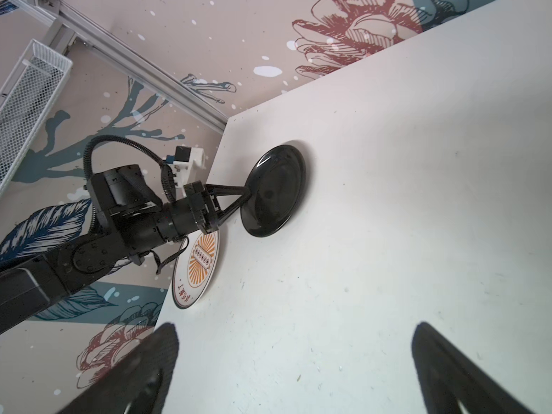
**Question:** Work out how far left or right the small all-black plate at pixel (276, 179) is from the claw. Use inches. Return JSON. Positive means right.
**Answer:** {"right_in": -1.1}

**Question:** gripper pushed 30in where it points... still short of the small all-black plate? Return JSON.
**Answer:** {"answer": false}

